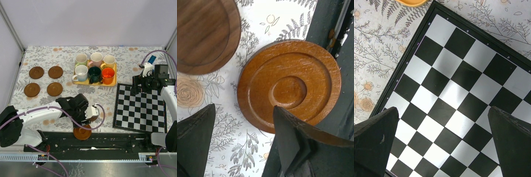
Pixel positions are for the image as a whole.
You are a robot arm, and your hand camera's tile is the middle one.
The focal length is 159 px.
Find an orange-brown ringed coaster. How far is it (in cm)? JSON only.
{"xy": [290, 85], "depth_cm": 16.8}
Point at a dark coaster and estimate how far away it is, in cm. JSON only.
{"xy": [188, 35], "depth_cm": 14.4}
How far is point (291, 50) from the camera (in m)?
0.148
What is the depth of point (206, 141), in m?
0.121
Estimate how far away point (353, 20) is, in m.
0.148
